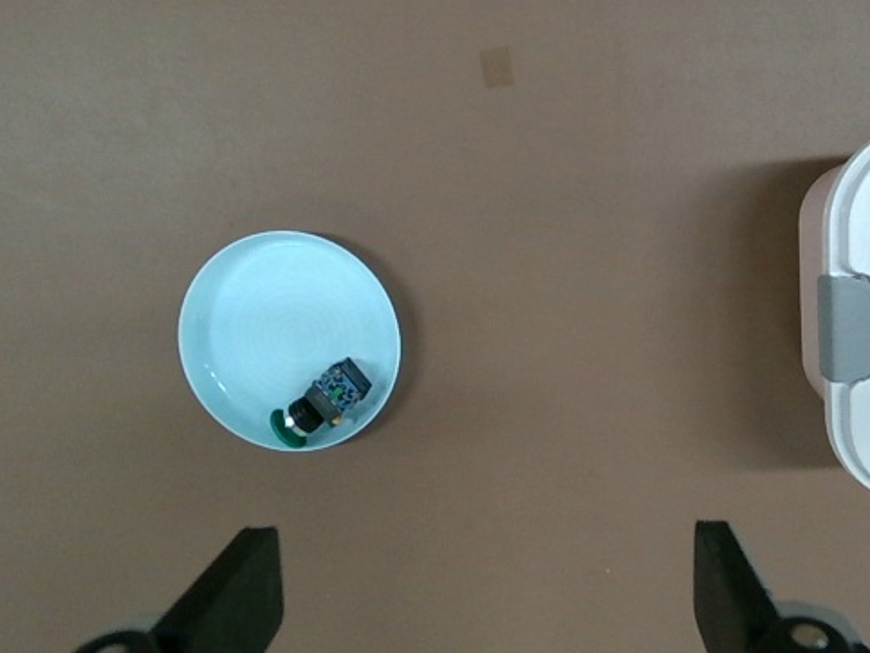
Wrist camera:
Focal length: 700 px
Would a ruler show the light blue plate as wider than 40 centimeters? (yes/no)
no

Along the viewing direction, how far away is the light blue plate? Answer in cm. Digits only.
57.8

